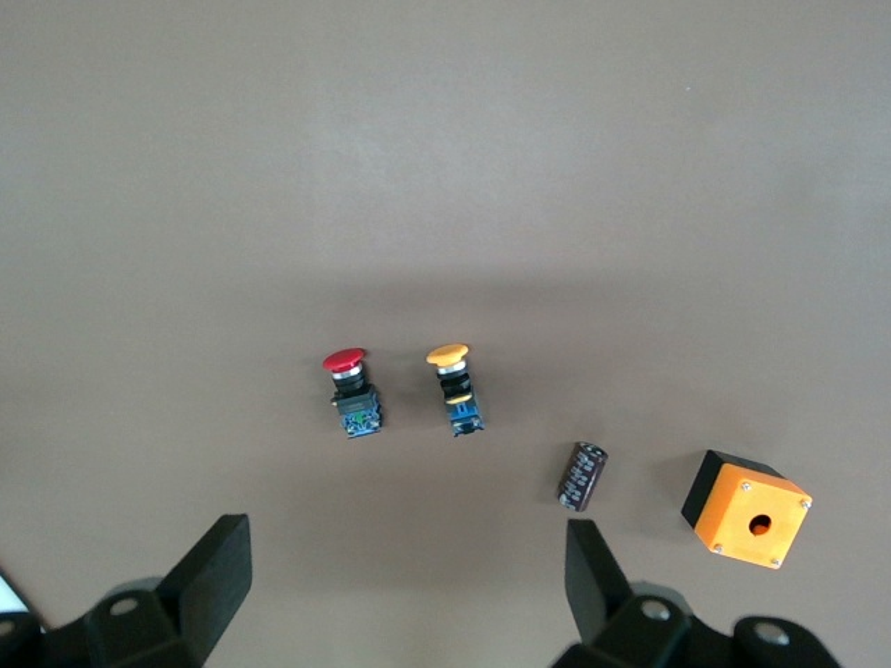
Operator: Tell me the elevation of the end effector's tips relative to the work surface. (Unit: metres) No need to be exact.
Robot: The tips are 0.35 meters up.
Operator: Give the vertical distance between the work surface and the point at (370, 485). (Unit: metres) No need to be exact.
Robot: It's 0.00 meters up.
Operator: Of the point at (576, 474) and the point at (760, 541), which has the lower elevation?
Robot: It's the point at (576, 474).
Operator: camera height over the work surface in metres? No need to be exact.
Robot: The camera is at 0.49 meters.
